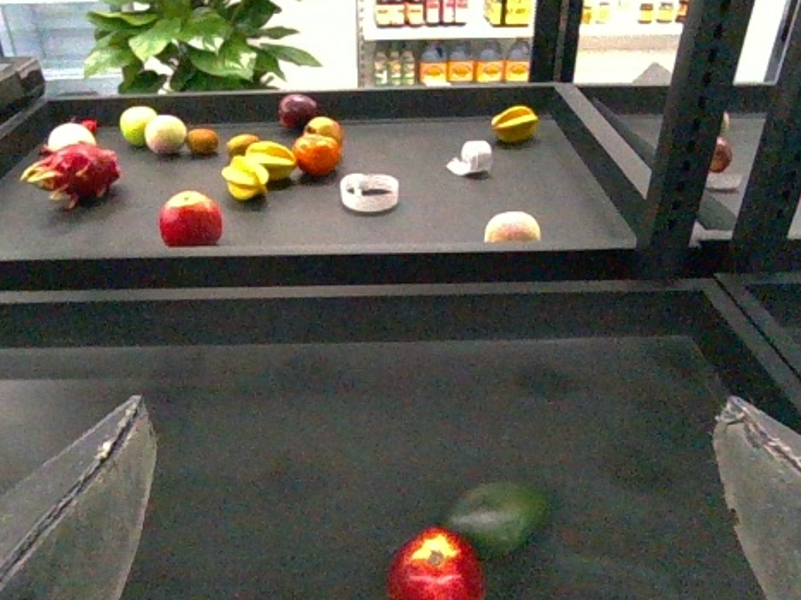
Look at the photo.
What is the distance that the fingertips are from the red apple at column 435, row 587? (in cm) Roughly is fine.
45
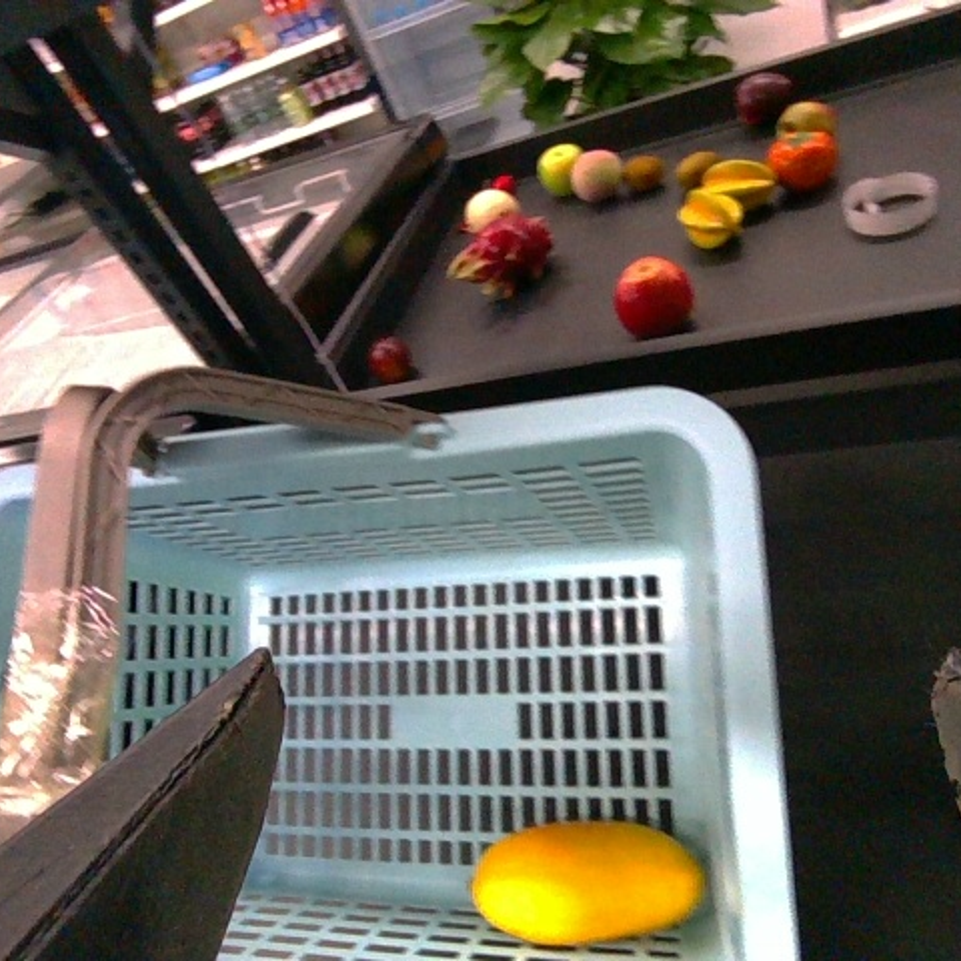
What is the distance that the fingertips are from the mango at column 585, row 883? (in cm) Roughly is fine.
34
